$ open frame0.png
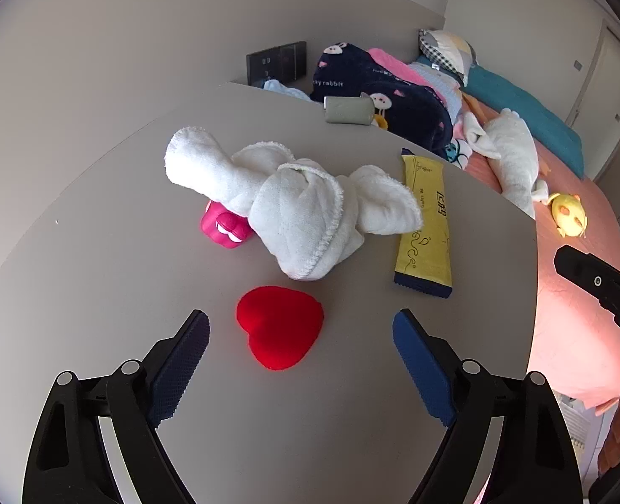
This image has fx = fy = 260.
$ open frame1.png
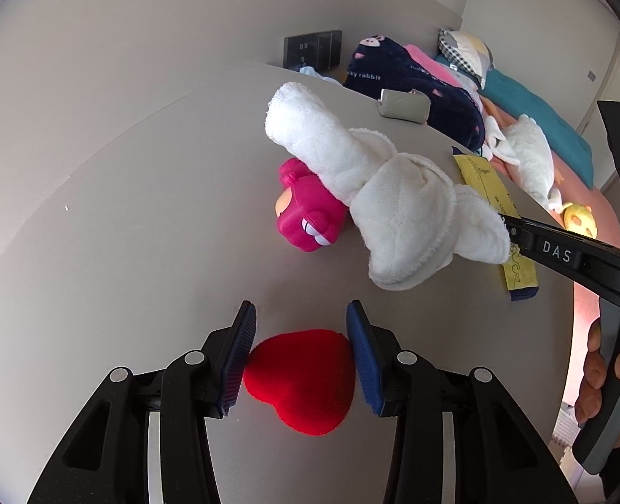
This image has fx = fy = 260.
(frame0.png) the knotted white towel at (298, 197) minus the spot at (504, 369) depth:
-2.0 cm.
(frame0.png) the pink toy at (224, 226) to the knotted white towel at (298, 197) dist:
5.6 cm.
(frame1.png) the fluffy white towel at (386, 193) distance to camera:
9.8 cm.
